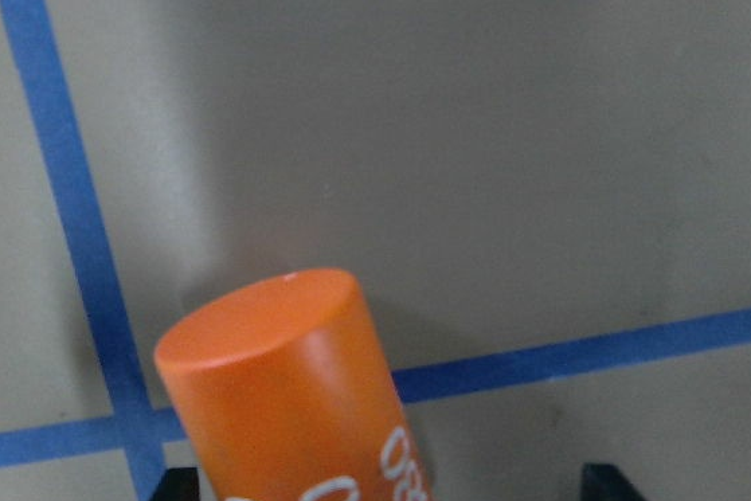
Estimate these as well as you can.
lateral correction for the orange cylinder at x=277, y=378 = 25 millimeters left
